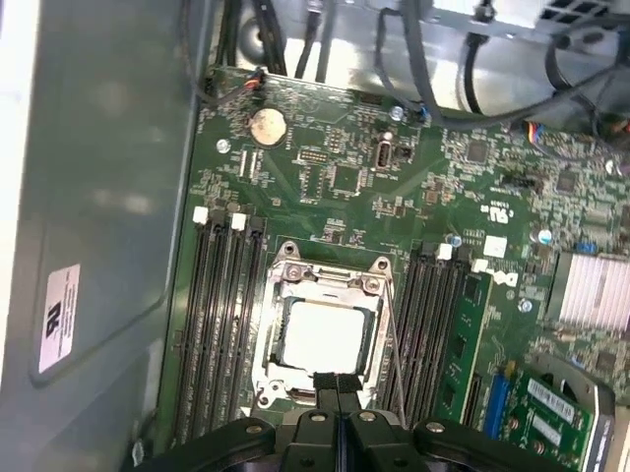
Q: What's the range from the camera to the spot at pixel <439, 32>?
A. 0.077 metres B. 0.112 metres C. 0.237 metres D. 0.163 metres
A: C. 0.237 metres
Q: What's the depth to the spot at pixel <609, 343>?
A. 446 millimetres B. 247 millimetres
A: B. 247 millimetres
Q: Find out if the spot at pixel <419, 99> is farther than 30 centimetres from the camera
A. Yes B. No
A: B. No
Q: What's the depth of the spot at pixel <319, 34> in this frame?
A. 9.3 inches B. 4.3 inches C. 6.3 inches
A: A. 9.3 inches
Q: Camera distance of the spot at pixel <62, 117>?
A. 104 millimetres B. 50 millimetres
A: A. 104 millimetres
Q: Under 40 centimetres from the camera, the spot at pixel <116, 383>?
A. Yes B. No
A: A. Yes
